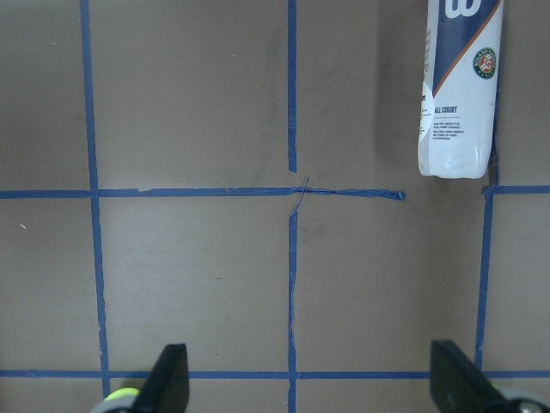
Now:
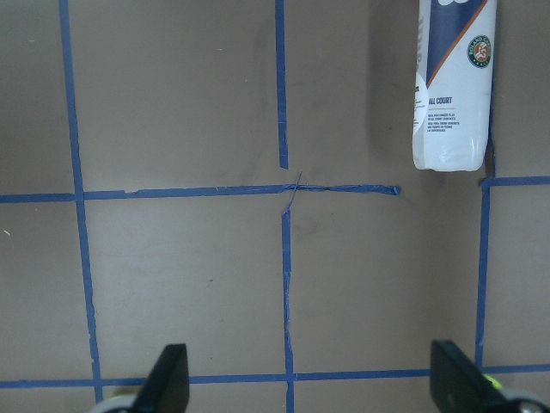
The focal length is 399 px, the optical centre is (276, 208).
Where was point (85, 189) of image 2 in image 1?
[100, 187]
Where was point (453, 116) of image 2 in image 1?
[457, 125]
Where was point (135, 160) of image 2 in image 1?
[149, 160]
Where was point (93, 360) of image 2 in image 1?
[102, 353]
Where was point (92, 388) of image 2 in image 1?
[100, 379]
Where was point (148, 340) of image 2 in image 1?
[156, 334]
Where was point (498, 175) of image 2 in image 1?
[500, 184]
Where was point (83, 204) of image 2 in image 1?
[98, 201]
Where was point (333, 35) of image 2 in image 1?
[344, 44]
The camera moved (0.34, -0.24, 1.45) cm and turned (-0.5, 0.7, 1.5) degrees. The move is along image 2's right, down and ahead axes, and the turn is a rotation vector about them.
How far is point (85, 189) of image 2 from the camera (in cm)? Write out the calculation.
Match in image 1: (100, 187)
Lens distortion: small
Without the rotation = (100, 187) rotated by (0.5, -0.7, -1.5) degrees = (94, 188)
Parallax in x = 94 - 85 = 9 px, too small to triangulate
Depth: about 47.2 cm
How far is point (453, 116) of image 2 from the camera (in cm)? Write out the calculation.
Match in image 1: (457, 125)
Lens distortion: small
Without the rotation = (457, 125) rotated by (0.5, -0.7, -1.5) degrees = (449, 117)
Parallax in x = 449 - 453 = -4 px, too small to triangulate
Depth: about 39.4 cm
